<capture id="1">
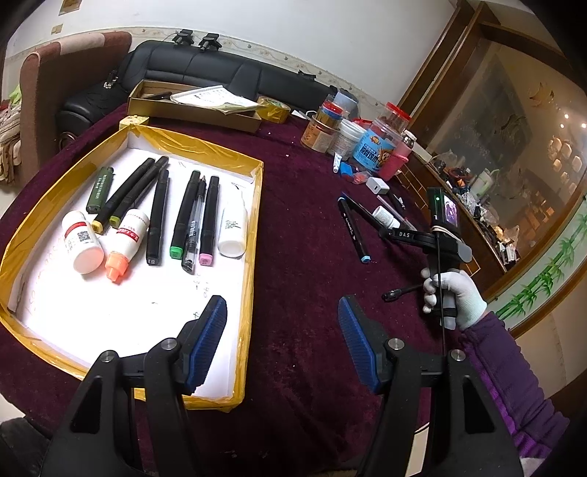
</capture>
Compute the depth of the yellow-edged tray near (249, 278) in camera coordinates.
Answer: approximately 18.0 centimetres
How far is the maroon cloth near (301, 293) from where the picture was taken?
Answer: approximately 24.8 centimetres
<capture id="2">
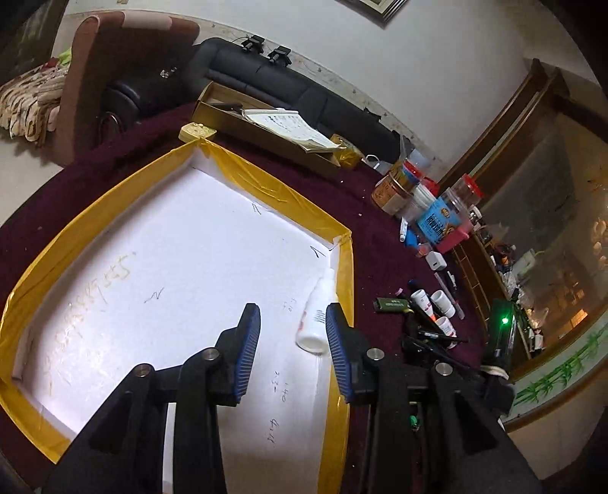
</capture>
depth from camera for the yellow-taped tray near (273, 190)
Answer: approximately 27.6 centimetres
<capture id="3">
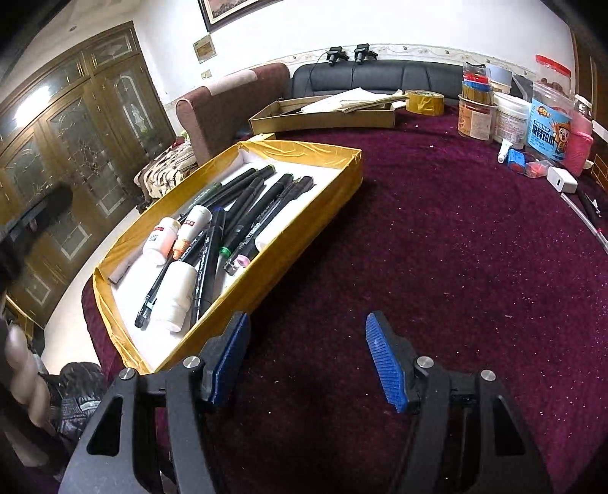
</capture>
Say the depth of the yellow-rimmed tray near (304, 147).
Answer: approximately 29.4 centimetres
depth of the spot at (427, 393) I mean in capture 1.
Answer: approximately 20.9 centimetres
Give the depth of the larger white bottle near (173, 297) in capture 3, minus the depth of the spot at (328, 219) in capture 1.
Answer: -19.6 centimetres
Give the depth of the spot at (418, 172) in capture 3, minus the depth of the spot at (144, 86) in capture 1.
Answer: -12.7 centimetres
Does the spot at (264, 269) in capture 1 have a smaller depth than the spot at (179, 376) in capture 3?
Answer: no
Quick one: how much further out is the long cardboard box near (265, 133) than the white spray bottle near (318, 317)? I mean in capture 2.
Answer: approximately 16.2 centimetres
